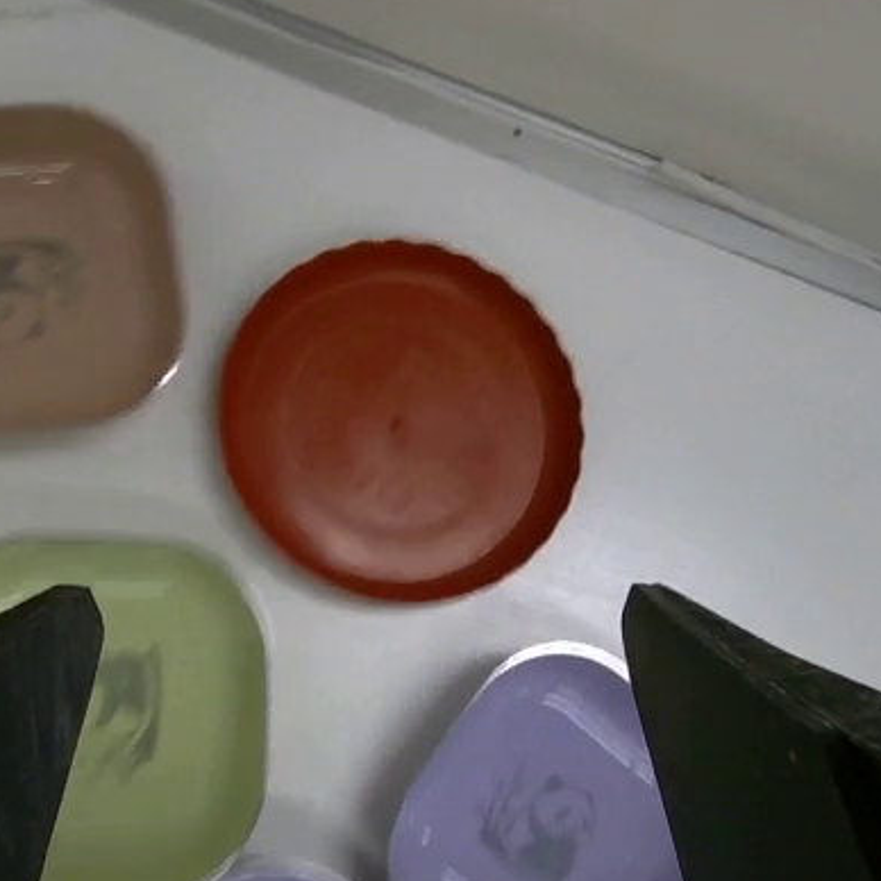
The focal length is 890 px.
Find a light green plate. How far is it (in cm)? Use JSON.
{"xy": [166, 782], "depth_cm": 37.9}
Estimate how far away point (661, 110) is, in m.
0.45
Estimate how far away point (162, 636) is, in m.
0.39
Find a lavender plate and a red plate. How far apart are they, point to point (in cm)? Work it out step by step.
Lavender plate: at (534, 861), depth ≈ 41.0 cm
Red plate: at (403, 414), depth ≈ 42.5 cm
Gap in the image plane ≈ 21.7 cm
Depth gap = 42.5 − 41.0 = 1.5 cm
Distance = √(gap in the image plane² + depth gap²) = √(21.7² + 1.5²) = 21.8 cm
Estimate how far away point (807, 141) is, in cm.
43.9
